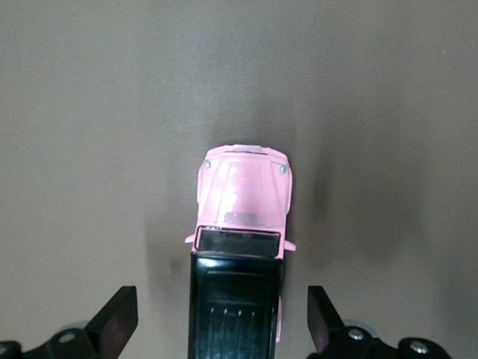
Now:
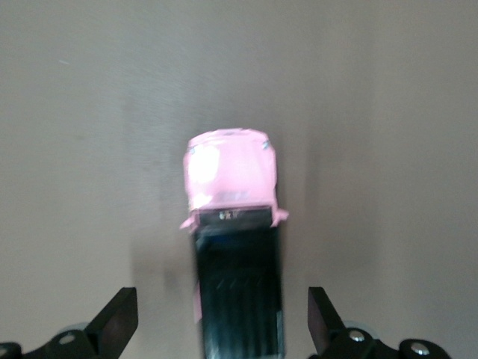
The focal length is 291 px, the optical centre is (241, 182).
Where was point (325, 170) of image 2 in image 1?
out of view
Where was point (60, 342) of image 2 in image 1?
on the gripper
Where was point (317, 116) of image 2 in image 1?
out of view
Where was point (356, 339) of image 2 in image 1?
on the gripper
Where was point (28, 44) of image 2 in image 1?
out of view
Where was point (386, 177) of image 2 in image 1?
out of view
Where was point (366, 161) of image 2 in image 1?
out of view
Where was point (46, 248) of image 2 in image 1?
out of view
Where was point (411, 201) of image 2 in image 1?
out of view
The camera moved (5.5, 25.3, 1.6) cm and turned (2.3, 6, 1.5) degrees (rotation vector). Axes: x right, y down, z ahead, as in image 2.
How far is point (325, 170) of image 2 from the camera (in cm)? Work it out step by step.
In image 1: out of view, so can't triangulate
Depth by eye ~ 18.4 cm
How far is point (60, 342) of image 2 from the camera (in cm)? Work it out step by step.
In image 1: it moves with the camera, so can't triangulate
Depth by eye ~ 10.1 cm
